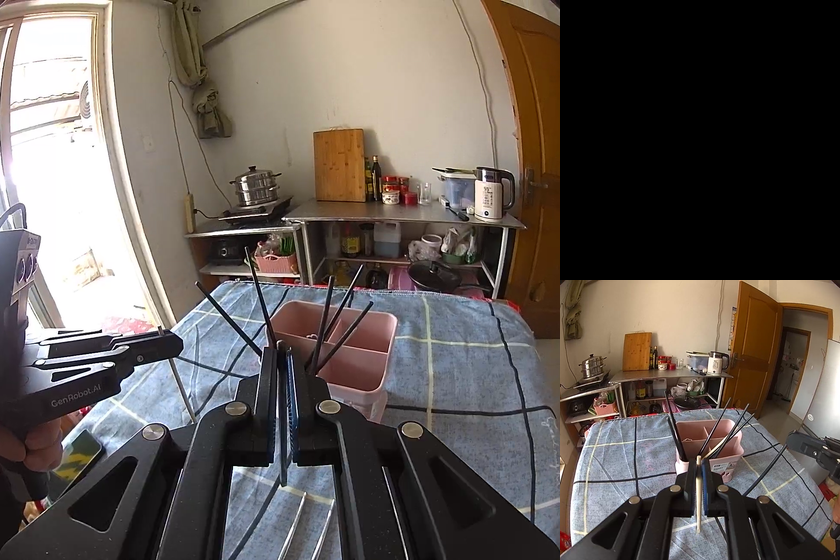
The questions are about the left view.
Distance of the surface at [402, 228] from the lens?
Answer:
Close to 143.0 centimetres.
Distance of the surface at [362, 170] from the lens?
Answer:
Close to 135.4 centimetres.
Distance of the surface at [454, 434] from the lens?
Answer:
Close to 24.0 centimetres.
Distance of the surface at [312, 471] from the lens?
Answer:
Close to 25.2 centimetres.
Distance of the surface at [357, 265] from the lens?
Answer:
Close to 162.7 centimetres.
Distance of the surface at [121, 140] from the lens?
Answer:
Close to 103.8 centimetres.
